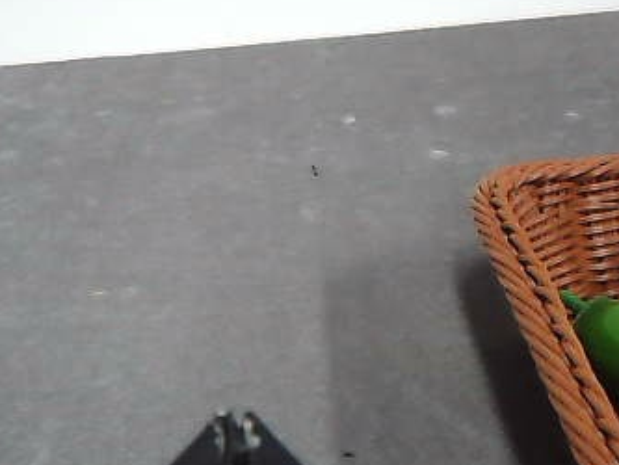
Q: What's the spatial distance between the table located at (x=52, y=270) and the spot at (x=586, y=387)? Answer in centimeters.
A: Around 29 cm.
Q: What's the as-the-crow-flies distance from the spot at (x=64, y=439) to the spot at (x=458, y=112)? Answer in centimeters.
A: About 38 cm.
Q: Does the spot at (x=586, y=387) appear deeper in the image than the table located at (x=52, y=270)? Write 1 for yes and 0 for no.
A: 0
